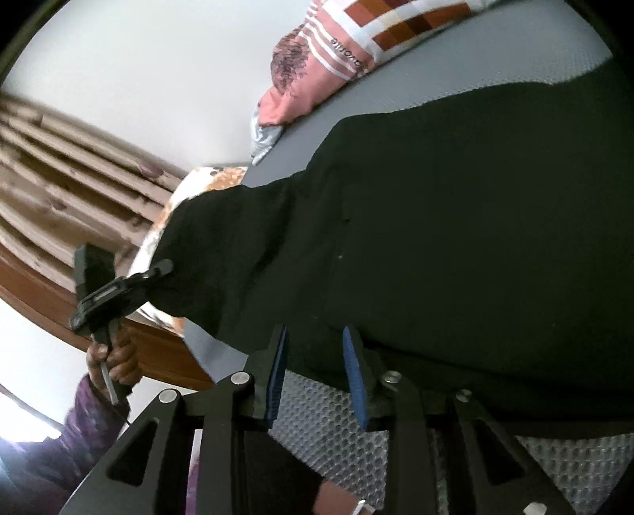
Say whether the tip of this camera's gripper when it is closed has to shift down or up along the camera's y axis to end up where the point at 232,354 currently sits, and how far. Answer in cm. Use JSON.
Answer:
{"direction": "down", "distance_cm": 6.8}

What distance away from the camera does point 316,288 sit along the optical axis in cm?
16.7

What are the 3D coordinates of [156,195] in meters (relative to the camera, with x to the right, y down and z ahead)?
(-0.730, -0.335, 0.913)

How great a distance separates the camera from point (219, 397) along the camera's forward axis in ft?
0.214

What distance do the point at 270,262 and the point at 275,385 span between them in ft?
0.501

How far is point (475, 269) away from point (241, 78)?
2.401 feet

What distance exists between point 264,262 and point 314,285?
75mm

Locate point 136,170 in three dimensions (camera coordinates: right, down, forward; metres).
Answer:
(-0.843, -0.465, 0.853)

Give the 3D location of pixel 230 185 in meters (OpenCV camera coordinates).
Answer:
(-0.285, -0.280, 0.748)

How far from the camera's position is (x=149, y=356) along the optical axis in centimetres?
90.9

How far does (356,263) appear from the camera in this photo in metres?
0.144

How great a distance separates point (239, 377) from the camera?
76 millimetres

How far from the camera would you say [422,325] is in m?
0.103

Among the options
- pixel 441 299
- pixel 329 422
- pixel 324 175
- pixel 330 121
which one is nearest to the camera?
pixel 441 299

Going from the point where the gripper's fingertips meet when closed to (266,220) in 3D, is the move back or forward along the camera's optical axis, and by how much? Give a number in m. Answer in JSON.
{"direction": "forward", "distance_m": 0.101}

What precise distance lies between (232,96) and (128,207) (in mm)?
684

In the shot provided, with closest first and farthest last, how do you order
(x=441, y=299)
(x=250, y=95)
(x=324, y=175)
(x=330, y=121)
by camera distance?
(x=441, y=299) → (x=324, y=175) → (x=330, y=121) → (x=250, y=95)

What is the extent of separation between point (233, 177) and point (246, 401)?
830 mm

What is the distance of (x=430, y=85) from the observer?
17.3 centimetres

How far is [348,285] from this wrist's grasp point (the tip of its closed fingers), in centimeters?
3.5

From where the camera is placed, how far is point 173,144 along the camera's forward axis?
814 mm

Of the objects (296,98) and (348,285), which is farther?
(296,98)

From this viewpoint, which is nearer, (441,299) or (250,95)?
(441,299)

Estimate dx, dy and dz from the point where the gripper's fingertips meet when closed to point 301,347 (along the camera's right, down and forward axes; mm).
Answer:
(-11, 17, 30)

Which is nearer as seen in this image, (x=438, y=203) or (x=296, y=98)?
(x=438, y=203)

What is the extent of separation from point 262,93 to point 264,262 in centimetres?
60.1

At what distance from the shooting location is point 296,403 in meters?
0.156
